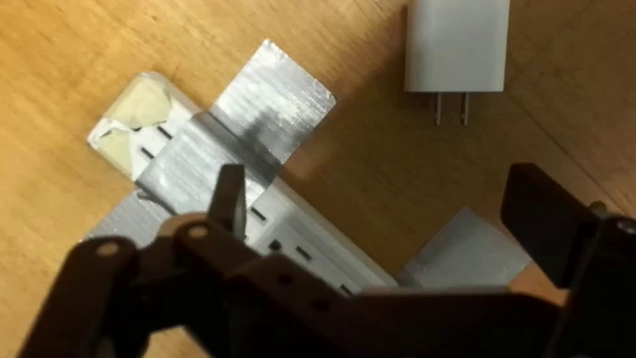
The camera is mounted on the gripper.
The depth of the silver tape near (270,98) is 241 mm.
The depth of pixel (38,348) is 78 mm.
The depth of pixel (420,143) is 246 mm.
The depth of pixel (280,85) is 239 mm.
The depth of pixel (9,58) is 236 mm.
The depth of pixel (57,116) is 242 mm.
